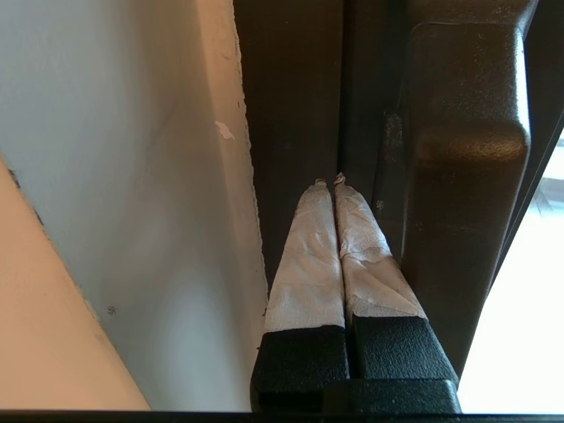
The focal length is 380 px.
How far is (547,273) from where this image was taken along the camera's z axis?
129.3 cm

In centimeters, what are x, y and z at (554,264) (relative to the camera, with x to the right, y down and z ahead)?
(98.0, 18.9, 131.8)

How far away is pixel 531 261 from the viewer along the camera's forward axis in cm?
133.5

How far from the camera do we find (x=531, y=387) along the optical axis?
1.044 metres

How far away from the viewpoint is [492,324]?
1.177 m

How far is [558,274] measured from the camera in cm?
128.5

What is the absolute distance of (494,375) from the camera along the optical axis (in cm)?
107.8

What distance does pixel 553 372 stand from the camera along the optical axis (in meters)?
1.049

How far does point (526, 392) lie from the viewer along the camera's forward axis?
1.039m

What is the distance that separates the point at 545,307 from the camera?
47.22 inches
